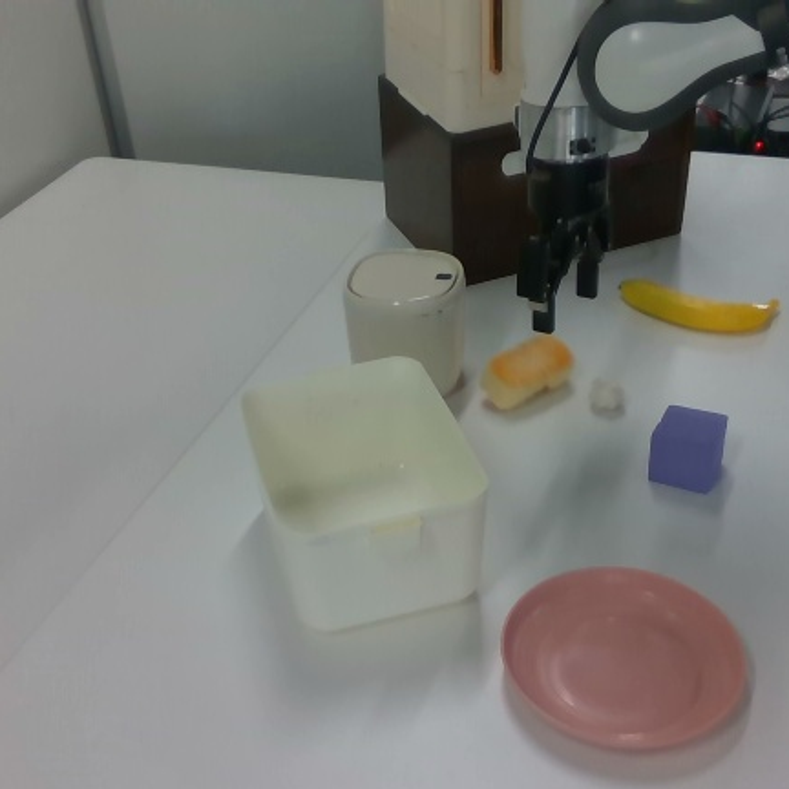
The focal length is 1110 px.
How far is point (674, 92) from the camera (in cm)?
85.0
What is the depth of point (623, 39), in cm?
84.2
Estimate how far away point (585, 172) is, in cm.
101.1
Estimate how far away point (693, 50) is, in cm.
83.2
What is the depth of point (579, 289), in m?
1.153
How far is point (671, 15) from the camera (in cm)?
83.1
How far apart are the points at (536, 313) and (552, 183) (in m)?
0.126
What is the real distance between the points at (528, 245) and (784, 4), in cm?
30.6
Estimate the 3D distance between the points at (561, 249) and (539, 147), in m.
0.102
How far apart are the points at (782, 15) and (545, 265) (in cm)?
30.4
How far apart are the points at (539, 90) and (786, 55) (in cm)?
22.6
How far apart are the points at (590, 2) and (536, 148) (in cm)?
13.3
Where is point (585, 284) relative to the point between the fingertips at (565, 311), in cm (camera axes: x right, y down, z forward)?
2.4, -3.1, 2.3
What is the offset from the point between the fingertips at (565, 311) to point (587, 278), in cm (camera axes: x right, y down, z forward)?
2.6, -3.6, 1.8
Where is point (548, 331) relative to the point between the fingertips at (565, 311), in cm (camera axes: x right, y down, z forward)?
-2.2, 2.4, -3.8
